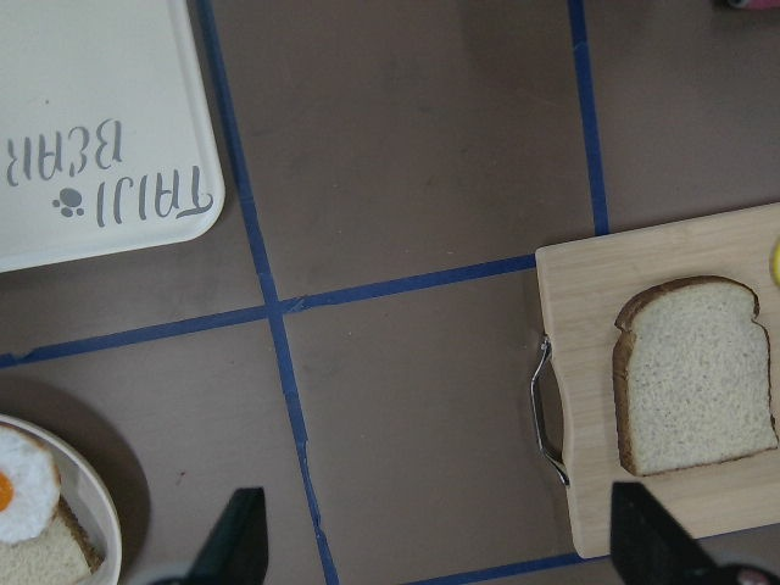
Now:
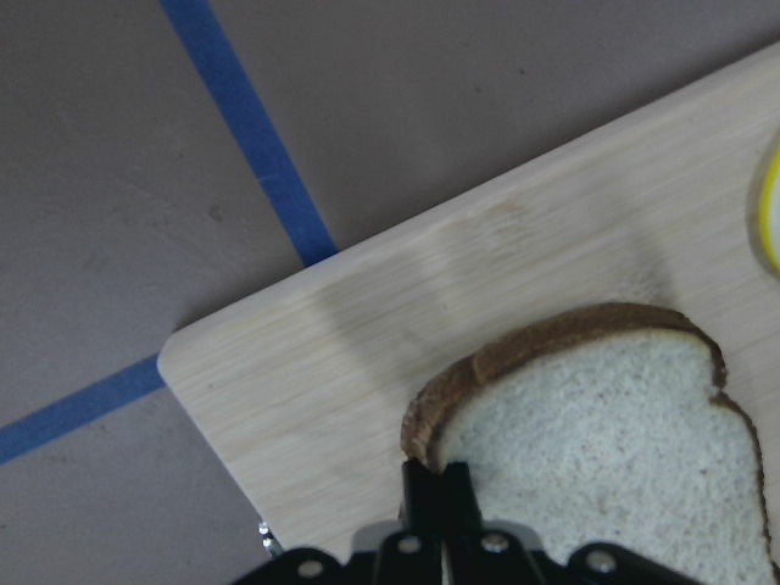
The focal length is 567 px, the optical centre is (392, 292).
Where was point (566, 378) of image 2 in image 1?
[697, 297]
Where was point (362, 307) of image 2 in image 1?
[621, 252]
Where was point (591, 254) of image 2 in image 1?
[709, 256]
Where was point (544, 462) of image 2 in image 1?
[682, 332]
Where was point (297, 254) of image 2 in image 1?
[594, 230]
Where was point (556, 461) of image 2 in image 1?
[687, 332]
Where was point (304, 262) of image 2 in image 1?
[597, 233]
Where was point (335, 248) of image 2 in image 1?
[610, 231]
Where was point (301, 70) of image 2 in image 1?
[621, 165]
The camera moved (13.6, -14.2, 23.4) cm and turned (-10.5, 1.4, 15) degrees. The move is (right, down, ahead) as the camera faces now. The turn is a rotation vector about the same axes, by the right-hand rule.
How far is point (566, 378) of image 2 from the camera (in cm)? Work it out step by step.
Same point in image 1: (697, 297)
Lens distortion: small
With the camera's turn undone = (697, 297) rotated by (10.5, -1.4, -15) degrees = (665, 115)
Shift in y = 115 - 378 = -263 px
Pixels from centre = 115 - 292 = -177 px
Depth = (focal length * move down - pixels from centre * move ahead) / shift = (567 * (-14.2) - (-177) * 23.4) / (-263) = (-8051.4 - (-4141.8)) / (-263) = -3909.6 / (-263) = 14.9 cm
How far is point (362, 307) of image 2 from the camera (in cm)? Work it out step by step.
Same point in image 1: (621, 252)
Lens distortion: small
With the camera's turn undone = (621, 252) rotated by (10.5, -1.4, -15) degrees = (581, 88)
Shift in x = 581 - 362 = 219 px
Pixels from centre = 581 - 392 = 189 px
Depth = (focal length * move right - pixels from centre * move ahead) / shift = (567 * 13.6 - 189 * 23.4) / 219 = (7711.2 - 4422.6) / 219 = 3288.6 / 219 = 15.0 cm
